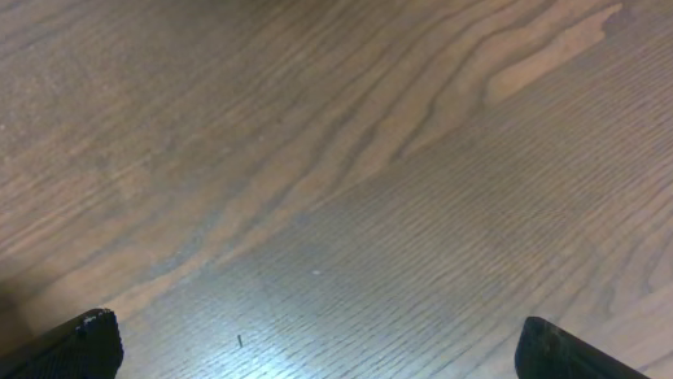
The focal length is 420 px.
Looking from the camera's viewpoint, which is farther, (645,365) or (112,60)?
(645,365)

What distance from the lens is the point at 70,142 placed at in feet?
0.90

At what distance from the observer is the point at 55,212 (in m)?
0.27

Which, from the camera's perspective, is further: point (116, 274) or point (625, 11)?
point (625, 11)

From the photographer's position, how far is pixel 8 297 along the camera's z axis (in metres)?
0.27

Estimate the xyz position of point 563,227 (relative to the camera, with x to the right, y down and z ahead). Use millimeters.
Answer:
(164, 28, 313)

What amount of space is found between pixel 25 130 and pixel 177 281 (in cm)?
14.4

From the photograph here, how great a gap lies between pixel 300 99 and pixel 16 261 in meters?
0.22

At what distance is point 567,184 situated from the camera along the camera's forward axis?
1.027 feet

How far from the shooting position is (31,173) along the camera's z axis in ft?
0.89

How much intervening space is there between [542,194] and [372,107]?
5.45 inches

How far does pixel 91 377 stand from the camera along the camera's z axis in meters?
0.08

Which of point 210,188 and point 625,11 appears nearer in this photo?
point 210,188

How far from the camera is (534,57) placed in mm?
308

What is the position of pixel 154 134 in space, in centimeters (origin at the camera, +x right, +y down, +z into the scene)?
(-12.4, -3.8, 28.0)

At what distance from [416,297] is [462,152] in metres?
0.11

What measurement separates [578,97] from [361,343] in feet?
0.77

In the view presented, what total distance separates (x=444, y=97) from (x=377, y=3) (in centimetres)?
8.0

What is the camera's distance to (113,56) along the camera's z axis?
27.5 cm

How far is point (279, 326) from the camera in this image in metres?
0.29

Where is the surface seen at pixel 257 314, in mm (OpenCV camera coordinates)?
(-55, 87, 290)
